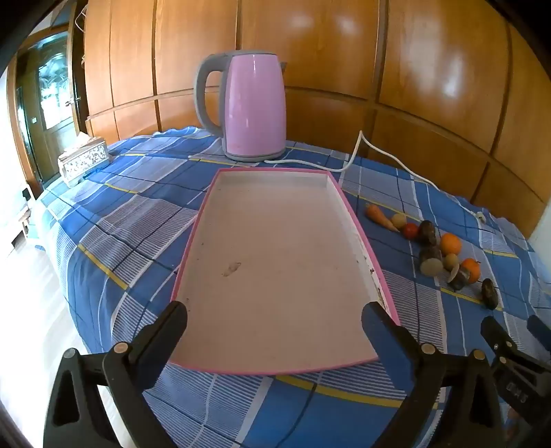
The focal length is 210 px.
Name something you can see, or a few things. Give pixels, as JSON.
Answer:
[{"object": "tray", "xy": [355, 214]}]

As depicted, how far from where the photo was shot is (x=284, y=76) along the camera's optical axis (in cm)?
44.2

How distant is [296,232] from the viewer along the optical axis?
265 millimetres

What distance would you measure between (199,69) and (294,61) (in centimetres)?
26.7

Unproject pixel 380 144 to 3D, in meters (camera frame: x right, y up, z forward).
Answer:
(0.283, 0.253, 0.468)

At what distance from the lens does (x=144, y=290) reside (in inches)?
7.52

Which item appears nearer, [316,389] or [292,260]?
[316,389]

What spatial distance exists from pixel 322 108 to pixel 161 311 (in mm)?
562

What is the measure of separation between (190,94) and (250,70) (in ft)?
1.31

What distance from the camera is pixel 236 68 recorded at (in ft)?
0.99

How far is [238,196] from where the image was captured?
12.65 inches

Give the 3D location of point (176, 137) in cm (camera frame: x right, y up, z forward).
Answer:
(-33.0, 34.9, 60.5)

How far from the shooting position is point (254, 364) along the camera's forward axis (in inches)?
5.88

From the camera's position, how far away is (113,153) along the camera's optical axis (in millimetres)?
561

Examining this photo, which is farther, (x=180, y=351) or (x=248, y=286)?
(x=248, y=286)

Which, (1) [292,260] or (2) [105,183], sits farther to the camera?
(2) [105,183]

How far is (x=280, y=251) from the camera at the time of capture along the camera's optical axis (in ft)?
0.79

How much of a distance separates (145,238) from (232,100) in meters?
0.30
